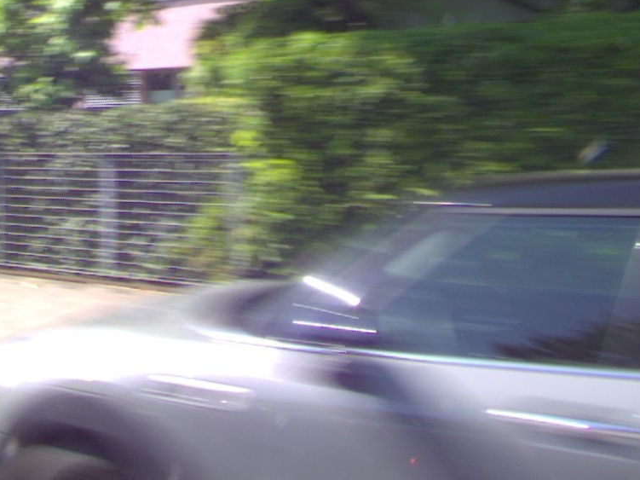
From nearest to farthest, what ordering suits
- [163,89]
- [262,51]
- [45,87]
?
1. [262,51]
2. [45,87]
3. [163,89]

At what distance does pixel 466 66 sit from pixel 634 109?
1.19 meters

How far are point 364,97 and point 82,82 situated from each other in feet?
11.7

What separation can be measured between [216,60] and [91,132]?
1.50 meters

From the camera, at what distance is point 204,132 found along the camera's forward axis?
26.0 ft

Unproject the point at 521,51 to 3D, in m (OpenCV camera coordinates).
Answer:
(1.48, -1.38, 6.69)

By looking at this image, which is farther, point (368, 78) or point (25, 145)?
point (25, 145)

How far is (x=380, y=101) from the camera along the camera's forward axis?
7.18 metres

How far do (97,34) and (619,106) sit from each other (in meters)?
5.39

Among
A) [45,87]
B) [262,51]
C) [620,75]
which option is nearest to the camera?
[620,75]

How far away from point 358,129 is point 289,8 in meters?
2.10

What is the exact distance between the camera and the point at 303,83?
7312mm

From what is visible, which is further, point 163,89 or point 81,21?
point 163,89

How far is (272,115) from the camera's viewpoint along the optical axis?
7.63m

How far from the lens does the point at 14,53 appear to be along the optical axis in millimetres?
8890

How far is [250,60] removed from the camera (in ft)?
24.3

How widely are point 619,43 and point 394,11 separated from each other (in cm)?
538

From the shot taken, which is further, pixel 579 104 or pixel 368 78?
pixel 368 78

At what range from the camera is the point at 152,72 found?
16.2 meters

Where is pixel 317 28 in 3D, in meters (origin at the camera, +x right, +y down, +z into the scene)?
(-0.03, -2.19, 9.06)

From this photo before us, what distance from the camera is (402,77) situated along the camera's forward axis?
697 cm

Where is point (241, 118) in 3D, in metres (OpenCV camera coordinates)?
(-0.73, -1.08, 7.78)

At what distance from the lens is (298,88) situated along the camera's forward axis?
23.8ft
